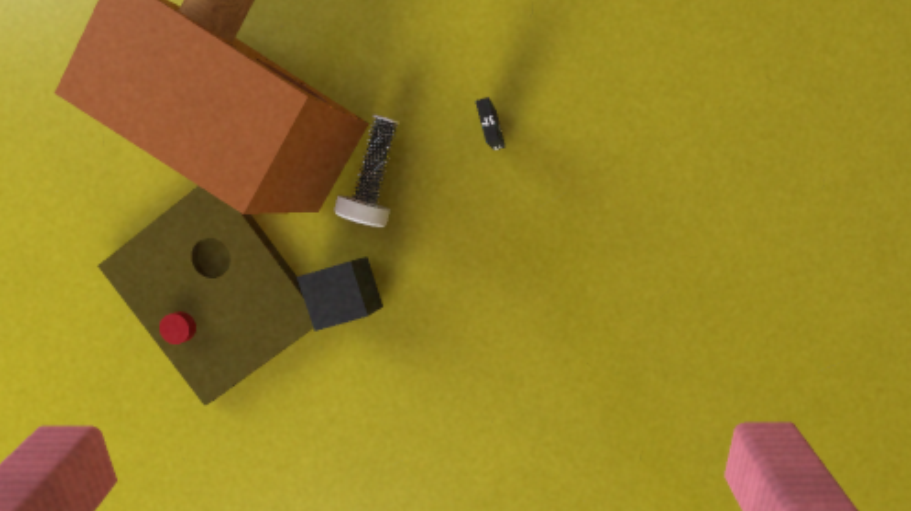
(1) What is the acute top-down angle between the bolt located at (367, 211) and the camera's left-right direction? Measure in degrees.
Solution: 74
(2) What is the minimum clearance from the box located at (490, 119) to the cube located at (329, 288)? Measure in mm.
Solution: 125
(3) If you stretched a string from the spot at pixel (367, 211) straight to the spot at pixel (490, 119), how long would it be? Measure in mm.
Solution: 108
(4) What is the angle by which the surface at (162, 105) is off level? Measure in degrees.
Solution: 0
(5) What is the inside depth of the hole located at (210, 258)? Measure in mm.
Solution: 9
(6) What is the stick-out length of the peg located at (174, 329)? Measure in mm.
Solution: 10
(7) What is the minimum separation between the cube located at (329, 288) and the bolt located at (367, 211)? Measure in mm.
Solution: 27
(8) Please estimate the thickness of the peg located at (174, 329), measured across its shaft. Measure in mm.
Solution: 24
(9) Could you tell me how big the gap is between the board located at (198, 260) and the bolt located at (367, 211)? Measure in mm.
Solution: 62
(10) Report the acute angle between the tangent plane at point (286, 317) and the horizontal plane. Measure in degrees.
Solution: 0
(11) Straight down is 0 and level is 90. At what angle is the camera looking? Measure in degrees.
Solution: 10
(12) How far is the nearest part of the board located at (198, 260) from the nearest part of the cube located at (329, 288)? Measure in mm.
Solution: 5
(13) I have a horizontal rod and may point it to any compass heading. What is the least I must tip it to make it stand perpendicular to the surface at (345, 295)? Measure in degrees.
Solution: 90
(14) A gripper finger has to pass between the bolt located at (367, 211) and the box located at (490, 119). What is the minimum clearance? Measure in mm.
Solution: 59
